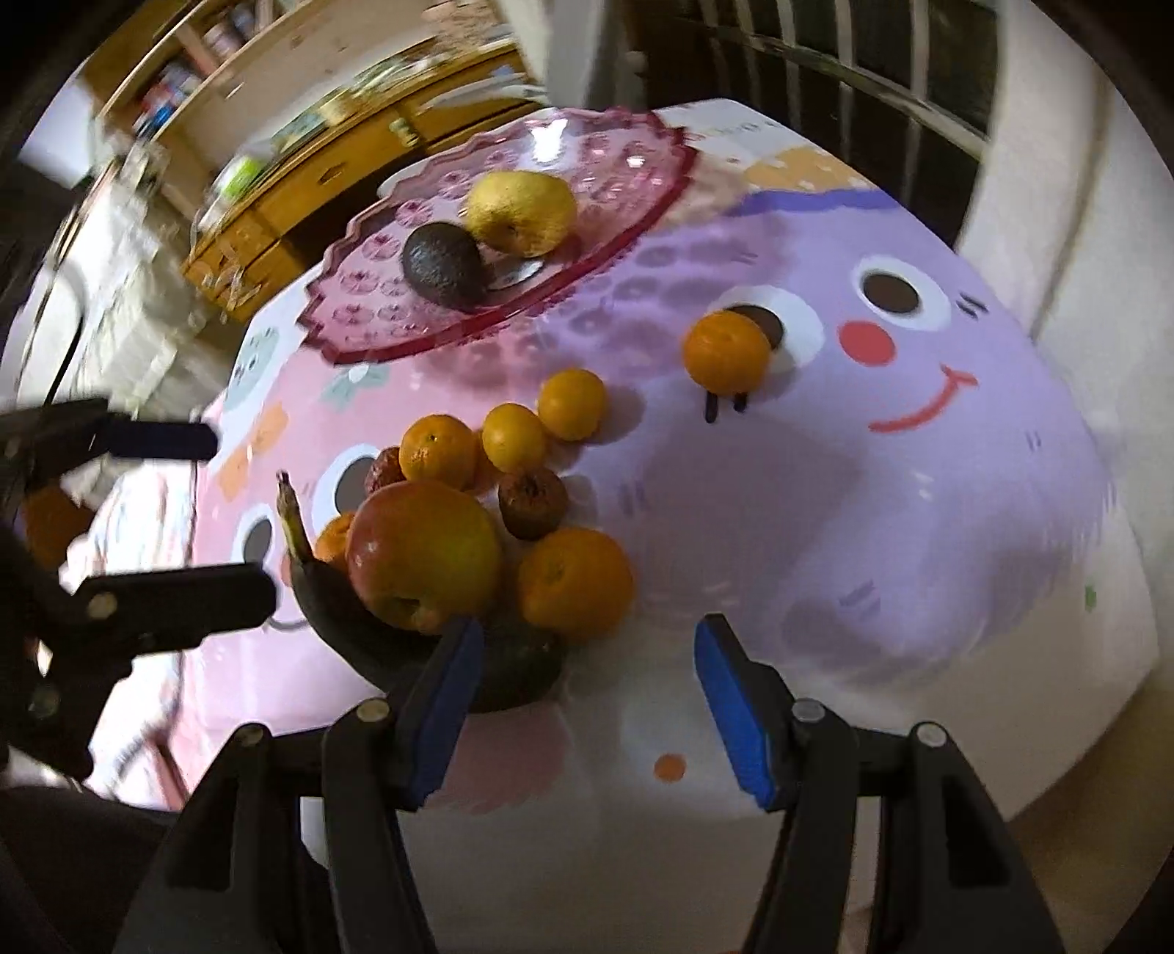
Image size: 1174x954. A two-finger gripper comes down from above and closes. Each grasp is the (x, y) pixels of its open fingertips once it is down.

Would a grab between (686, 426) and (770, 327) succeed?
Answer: Yes

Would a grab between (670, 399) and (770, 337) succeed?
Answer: Yes

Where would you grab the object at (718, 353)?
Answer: [[684, 423], [760, 323]]

